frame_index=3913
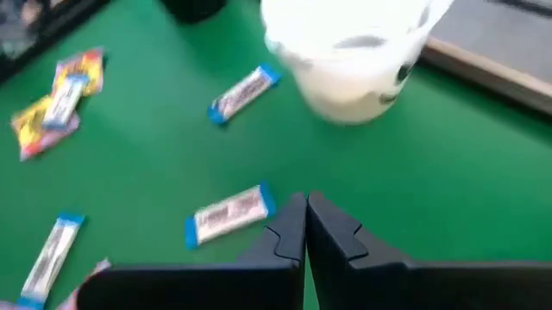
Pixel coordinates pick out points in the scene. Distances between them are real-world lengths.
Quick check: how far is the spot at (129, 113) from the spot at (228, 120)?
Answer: Approx. 148mm.
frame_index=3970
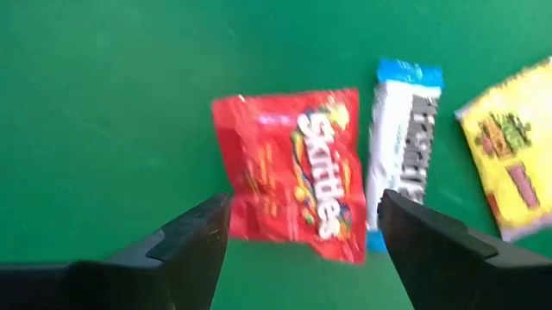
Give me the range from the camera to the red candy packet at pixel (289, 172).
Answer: Approx. 128mm.
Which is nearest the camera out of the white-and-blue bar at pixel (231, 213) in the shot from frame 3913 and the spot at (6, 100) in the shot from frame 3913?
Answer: The white-and-blue bar at pixel (231, 213) in the shot from frame 3913.
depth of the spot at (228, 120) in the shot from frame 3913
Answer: Approx. 331mm.
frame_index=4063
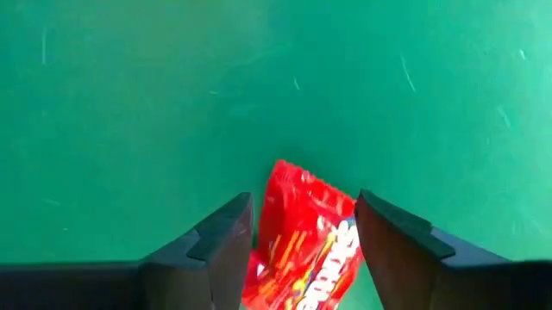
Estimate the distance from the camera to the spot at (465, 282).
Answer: Approx. 51mm.
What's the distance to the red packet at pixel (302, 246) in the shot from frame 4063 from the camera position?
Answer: Approx. 120mm.
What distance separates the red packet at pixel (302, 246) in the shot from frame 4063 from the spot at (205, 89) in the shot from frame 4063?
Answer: Approx. 79mm.
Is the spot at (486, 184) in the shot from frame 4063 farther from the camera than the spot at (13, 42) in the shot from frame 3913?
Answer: No.
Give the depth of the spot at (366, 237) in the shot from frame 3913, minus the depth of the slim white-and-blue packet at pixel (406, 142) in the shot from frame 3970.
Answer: -64mm.
